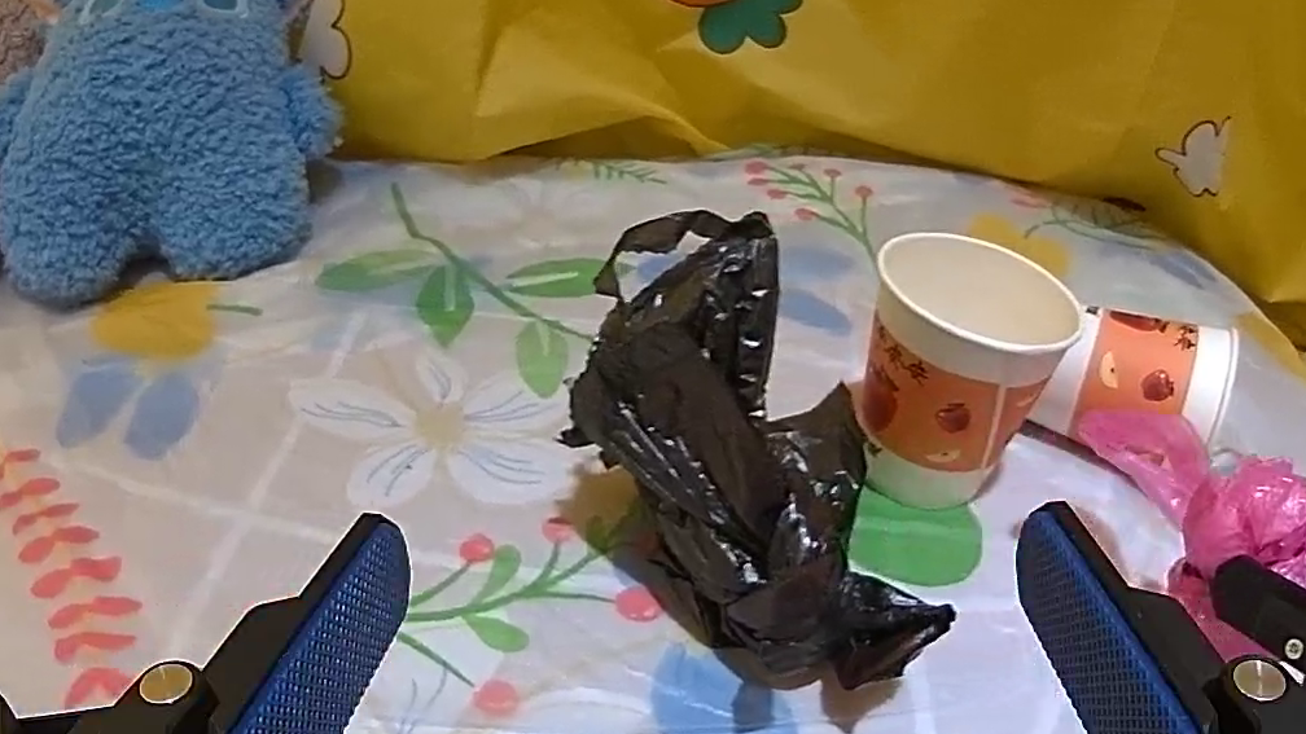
1. If this photo were flipped left-to-right, on which side would the pink bag at (1258,513) appear, left or right?
left
2. If a spotlight crossed the photo starting at the right edge, would it light the pink bag at (1258,513) before or after lighting the centre?
before
3. Tapping the cup on its right edge sends it which way, toward the centre or away from the centre of the image?
toward the centre
